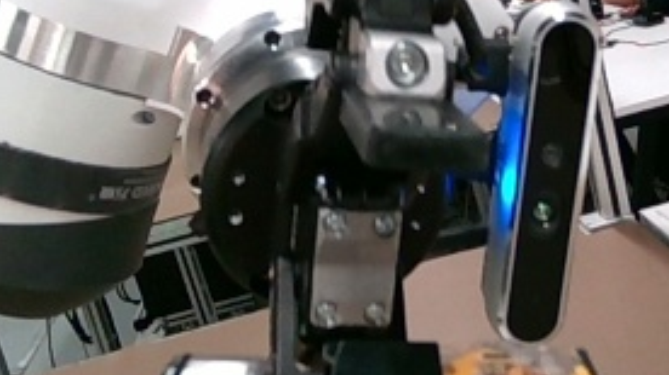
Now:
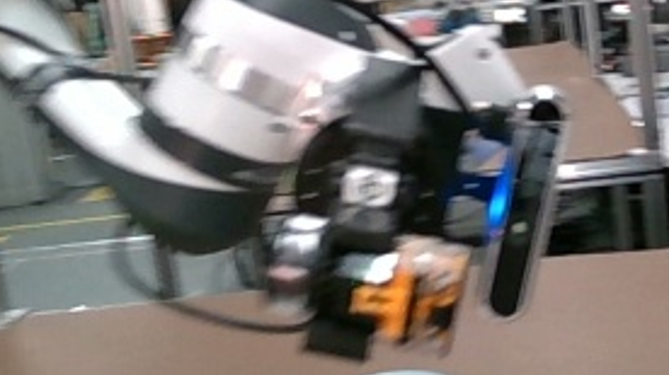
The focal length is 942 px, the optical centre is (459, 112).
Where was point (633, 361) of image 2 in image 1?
hidden
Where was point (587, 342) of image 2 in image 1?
hidden
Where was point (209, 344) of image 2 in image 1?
out of view
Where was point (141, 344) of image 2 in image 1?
out of view
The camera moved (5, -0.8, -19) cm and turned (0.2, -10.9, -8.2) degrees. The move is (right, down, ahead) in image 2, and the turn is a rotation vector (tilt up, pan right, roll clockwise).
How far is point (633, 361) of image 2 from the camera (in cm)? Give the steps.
Same point in image 1: hidden, so can't triangulate
Depth ≈ 110.6 cm
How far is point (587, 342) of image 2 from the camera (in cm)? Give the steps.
Same point in image 1: hidden, so can't triangulate
Depth ≈ 117.5 cm
